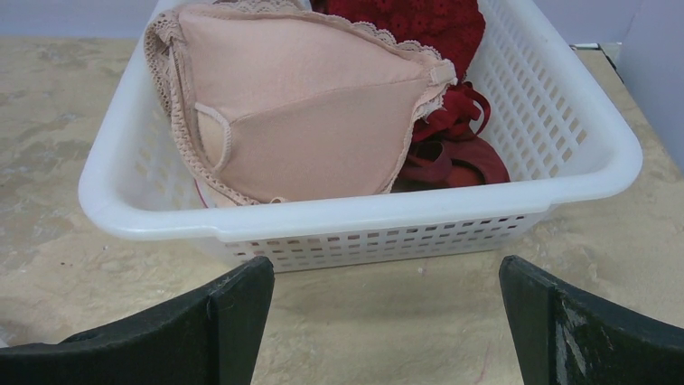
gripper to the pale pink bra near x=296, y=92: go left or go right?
Left.
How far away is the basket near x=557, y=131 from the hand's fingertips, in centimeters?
15.6 cm.
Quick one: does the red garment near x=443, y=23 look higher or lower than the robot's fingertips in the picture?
Higher.
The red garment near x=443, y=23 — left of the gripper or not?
No.
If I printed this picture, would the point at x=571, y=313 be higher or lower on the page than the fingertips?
Lower.
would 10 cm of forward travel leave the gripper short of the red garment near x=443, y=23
Yes.
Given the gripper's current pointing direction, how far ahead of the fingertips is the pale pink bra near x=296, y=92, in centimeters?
9.2 cm.
